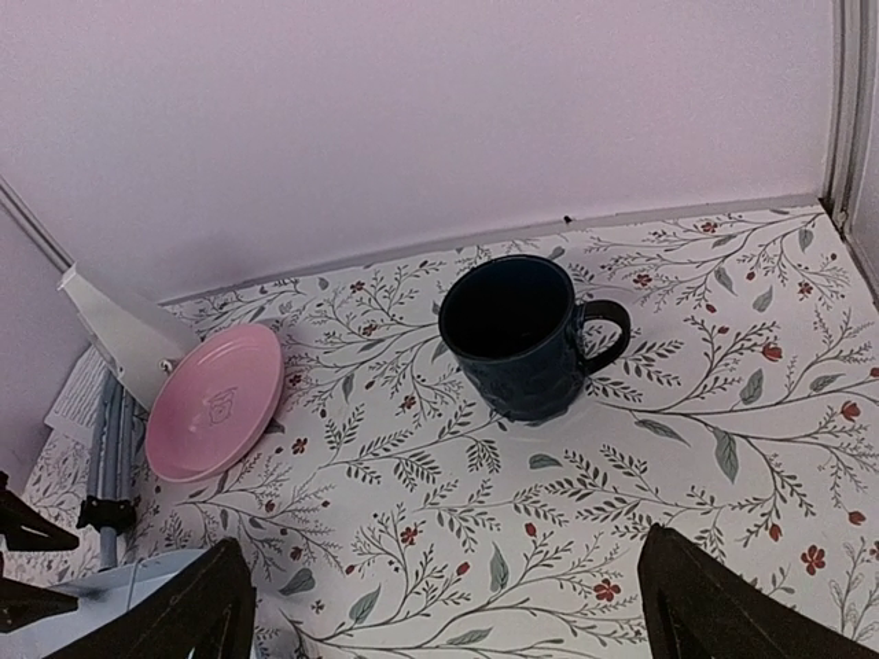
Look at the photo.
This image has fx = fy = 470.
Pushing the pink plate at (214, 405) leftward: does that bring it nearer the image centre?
no
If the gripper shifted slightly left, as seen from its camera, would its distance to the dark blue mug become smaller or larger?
larger
